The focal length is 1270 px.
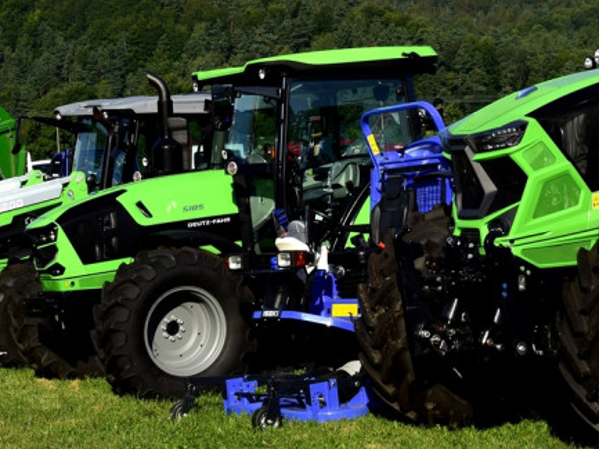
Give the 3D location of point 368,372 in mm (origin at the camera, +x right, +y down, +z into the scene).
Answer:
(384, 819, 7146)

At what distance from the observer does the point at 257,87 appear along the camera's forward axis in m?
9.80

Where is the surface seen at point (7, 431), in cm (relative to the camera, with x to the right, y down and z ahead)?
(-185, 131, 816)

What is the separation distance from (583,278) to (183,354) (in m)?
4.17

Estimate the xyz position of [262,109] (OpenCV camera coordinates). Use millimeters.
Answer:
(-289, -888, 9772)

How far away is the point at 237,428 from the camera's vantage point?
7.62m

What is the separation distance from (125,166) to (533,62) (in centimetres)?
413

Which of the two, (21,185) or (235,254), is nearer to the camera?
(235,254)

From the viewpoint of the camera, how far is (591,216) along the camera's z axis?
6.50 meters

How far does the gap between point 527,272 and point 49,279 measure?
455 centimetres

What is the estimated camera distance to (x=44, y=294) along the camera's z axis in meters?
9.80

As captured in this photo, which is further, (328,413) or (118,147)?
(118,147)

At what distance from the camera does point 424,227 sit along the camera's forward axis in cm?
710

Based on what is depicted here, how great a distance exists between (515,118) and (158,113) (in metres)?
4.85

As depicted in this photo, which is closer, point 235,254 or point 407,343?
point 407,343

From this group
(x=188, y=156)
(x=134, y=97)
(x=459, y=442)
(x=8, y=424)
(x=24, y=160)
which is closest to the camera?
(x=459, y=442)

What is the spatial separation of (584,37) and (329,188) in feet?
28.7

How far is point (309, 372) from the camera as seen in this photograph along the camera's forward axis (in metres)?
8.23

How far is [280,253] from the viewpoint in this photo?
912 centimetres

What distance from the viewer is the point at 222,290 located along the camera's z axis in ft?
30.6

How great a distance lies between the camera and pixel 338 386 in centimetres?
776

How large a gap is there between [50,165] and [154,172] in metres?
2.92

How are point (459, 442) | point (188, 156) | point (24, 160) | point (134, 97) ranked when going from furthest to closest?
point (24, 160) > point (134, 97) > point (188, 156) > point (459, 442)
